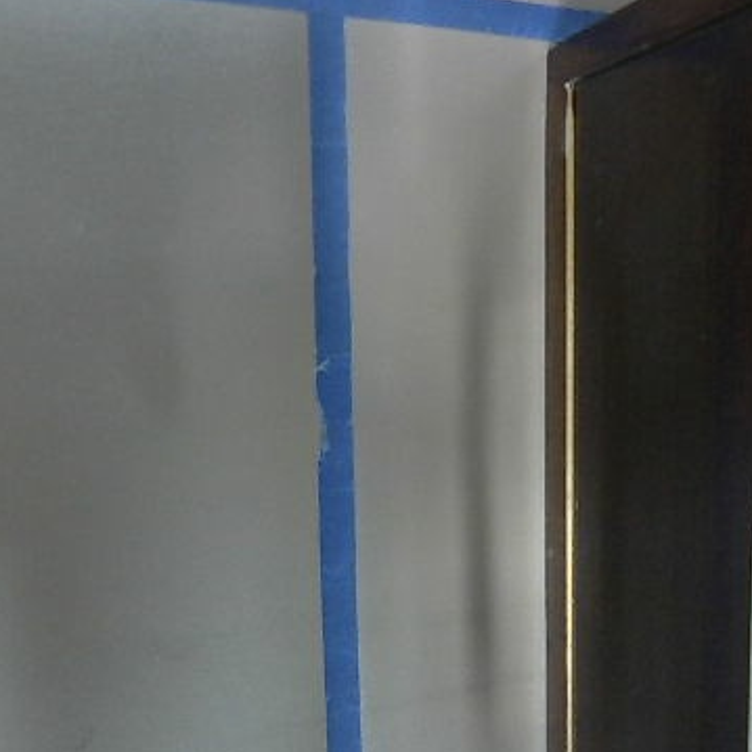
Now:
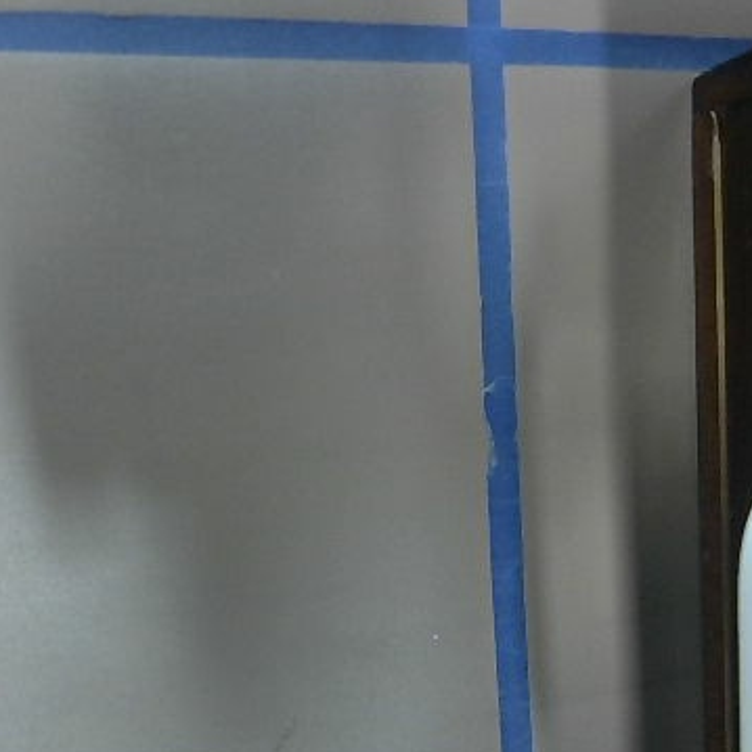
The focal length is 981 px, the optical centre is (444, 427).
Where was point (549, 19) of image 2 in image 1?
out of view
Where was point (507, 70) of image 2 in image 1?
[349, 22]
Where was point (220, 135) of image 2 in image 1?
[17, 66]
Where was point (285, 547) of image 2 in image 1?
[85, 535]
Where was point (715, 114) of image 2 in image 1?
[569, 86]
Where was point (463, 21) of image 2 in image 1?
out of view
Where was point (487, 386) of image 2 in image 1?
[319, 364]
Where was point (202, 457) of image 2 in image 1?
out of view
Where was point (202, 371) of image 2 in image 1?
out of view
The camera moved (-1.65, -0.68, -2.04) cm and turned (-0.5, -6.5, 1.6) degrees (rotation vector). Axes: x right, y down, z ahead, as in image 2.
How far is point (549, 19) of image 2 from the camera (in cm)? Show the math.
Match in image 1: out of view, so can't triangulate
Estimated depth ≈ 28.1 cm
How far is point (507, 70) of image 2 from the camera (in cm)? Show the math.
Match in image 1: (349, 22)
Lens distortion: small
Without the rotation = (349, 22) rotated by (0.5, 6.5, -1.6) degrees = (449, 15)
Parallax in x = 449 − 507 = -58 px
Pixels from centre = 449 − 444 = 5 px
Depth = (focal length × move right − pixels from centre × move ahead) / parallax = (981 × (-1.65) − 5 × (-2.04)) / (-58) = (-1618.65 − (-10.2)) / (-58) = -1608.45 / (-58) = 27.7 cm
